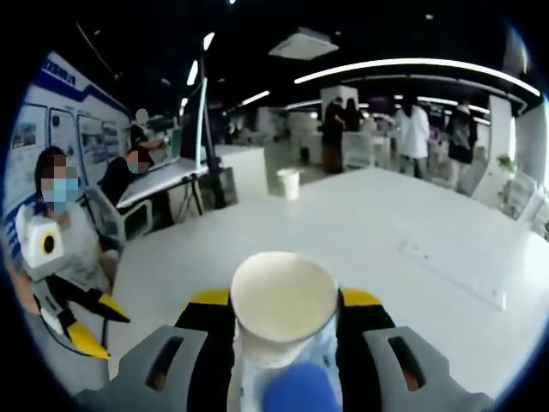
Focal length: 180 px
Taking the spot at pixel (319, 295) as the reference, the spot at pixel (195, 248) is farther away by 0.28 meters.
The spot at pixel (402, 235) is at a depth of 0.35 meters.
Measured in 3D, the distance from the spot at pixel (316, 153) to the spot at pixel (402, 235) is 4.12 meters.
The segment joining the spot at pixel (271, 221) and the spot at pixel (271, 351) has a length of 0.39 meters.
